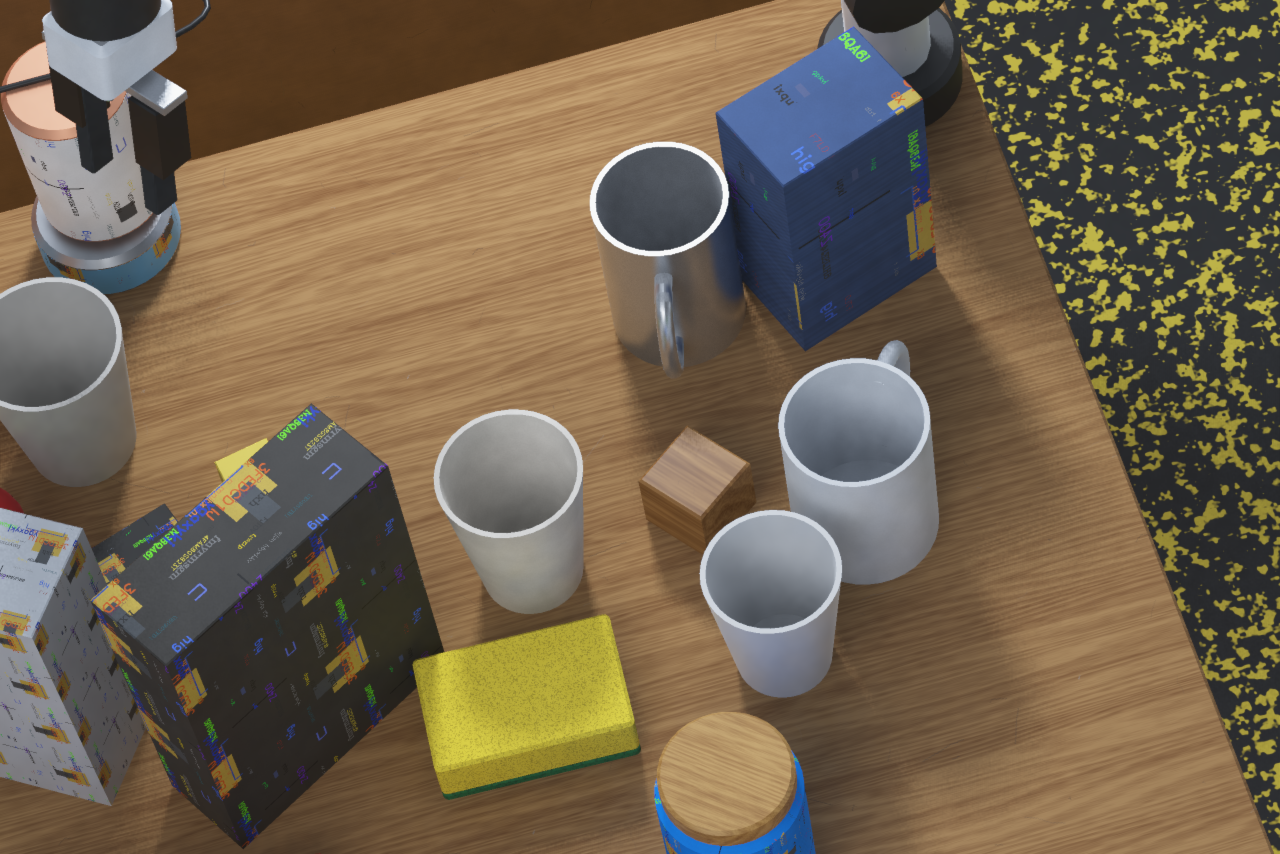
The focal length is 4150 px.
[INFO] camera-to-mug at column 858, row 444 distance: 2.33 m
[INFO] required jaw opening for the mug at column 858, row 444: 0.08 m
[INFO] the mug at column 858, row 444 estimated length: 0.13 m
